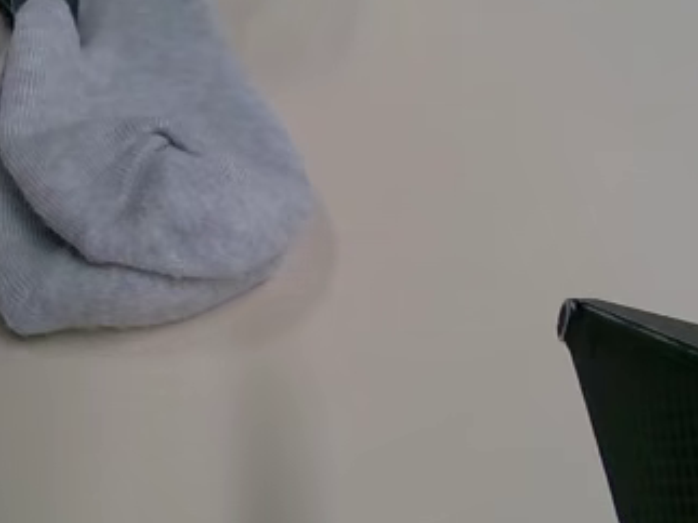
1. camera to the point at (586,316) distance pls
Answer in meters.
0.103 meters
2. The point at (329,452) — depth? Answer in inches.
7.6 inches
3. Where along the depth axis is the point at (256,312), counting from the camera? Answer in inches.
8.4 inches
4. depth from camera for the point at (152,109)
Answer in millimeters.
242 millimeters
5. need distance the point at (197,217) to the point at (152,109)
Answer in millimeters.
49 millimeters
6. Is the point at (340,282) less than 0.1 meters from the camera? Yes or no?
no
